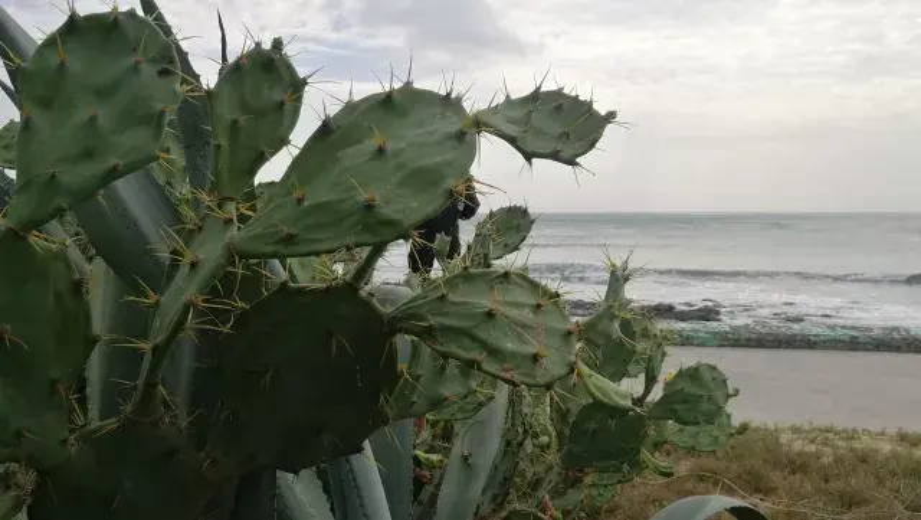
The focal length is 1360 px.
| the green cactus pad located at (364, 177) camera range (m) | 1.33 |
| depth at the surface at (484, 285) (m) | 1.35 |
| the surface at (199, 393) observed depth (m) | 1.37 |
